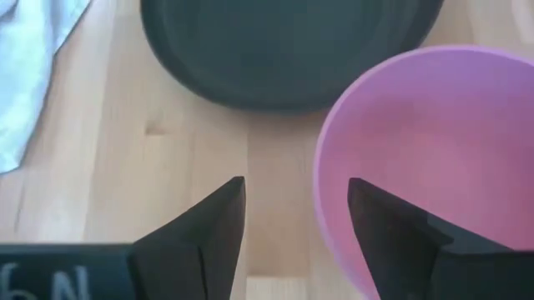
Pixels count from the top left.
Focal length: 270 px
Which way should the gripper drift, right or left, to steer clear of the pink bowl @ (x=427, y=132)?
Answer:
left
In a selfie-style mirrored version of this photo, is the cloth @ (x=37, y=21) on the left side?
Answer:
no
